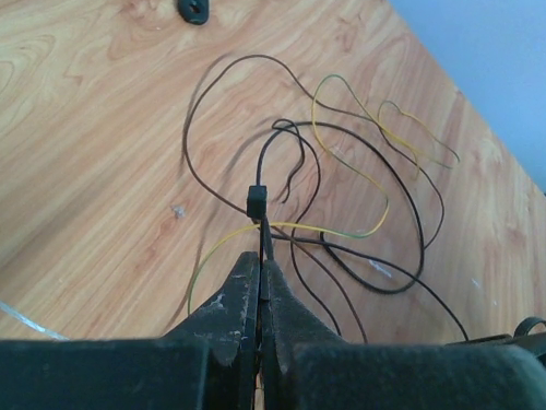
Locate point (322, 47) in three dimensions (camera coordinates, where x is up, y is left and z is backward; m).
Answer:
(0.151, -0.047, -0.412)

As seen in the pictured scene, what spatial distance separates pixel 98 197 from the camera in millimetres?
216

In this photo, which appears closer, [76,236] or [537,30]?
[76,236]

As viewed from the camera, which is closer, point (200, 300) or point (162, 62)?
point (200, 300)

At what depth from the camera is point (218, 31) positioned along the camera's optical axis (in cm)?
32.6

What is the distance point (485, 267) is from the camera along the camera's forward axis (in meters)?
0.444

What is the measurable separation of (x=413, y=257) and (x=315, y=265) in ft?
0.394

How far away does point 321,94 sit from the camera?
14.92 inches

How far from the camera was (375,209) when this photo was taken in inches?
14.25

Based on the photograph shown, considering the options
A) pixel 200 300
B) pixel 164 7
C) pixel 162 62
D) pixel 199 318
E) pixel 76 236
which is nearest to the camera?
pixel 199 318

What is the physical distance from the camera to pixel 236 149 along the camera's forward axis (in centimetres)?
28.9

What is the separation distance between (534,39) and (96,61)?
59.0 cm

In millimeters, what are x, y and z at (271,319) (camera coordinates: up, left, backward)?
(-24, 0, -89)

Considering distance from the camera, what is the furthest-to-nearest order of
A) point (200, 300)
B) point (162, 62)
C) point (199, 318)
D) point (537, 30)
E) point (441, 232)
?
point (537, 30) → point (441, 232) → point (162, 62) → point (200, 300) → point (199, 318)

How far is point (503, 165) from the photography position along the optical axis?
1.941 feet

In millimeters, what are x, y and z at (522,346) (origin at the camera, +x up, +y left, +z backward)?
(-64, -114, -194)

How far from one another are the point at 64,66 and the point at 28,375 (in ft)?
0.791

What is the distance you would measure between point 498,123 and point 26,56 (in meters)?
0.665

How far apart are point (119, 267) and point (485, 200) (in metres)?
0.445

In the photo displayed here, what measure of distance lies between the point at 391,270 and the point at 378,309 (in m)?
0.041

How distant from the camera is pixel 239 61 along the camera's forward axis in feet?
1.076

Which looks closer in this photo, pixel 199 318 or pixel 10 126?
pixel 199 318

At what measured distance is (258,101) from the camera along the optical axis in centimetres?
32.3
